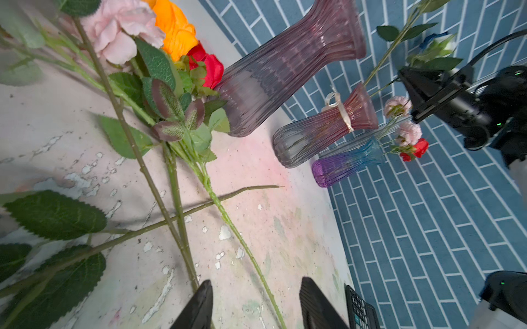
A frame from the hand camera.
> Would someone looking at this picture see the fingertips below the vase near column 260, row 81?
yes
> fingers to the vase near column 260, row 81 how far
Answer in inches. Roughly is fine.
10 in
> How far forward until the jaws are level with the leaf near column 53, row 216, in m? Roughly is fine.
0.02 m
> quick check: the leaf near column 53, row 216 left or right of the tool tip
left
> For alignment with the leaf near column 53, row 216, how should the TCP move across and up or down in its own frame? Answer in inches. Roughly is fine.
left 4 in; up 1 in
